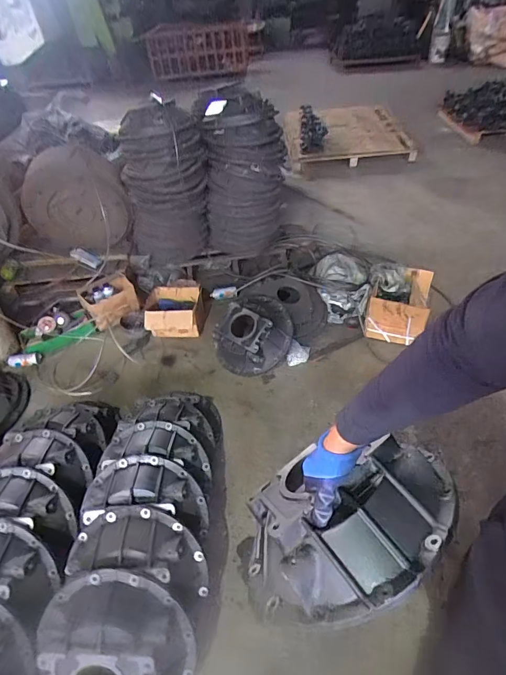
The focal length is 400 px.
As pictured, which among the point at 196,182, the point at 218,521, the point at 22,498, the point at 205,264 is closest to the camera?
the point at 22,498

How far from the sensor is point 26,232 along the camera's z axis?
2127 mm

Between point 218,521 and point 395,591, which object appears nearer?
point 395,591

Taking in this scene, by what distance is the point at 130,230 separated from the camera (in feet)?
7.19

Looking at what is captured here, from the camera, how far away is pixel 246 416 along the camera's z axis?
164.7 centimetres

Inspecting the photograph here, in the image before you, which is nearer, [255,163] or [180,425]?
[180,425]

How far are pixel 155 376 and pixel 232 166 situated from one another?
110.9cm

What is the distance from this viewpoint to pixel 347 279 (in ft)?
7.23

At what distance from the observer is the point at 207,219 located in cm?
220.1

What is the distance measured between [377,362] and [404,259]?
0.99 metres

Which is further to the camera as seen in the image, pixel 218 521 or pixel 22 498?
pixel 218 521

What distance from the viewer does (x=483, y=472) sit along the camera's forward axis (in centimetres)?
145.9

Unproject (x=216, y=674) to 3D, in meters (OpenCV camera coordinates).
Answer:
(-0.097, 0.886, 1.046)

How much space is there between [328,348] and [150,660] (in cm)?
137.1

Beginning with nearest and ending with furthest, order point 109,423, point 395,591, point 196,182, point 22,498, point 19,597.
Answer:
point 395,591
point 19,597
point 22,498
point 109,423
point 196,182

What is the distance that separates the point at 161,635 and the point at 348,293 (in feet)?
5.50

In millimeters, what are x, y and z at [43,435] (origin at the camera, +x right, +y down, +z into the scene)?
(-710, 332, 1352)

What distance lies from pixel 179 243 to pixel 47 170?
0.71m

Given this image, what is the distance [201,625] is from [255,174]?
6.447 feet

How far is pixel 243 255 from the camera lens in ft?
7.81

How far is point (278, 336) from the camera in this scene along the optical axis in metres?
1.80

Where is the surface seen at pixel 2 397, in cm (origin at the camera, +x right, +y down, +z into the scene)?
(-102.4, 24.5, 162.7)

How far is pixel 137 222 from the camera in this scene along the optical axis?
2144 mm
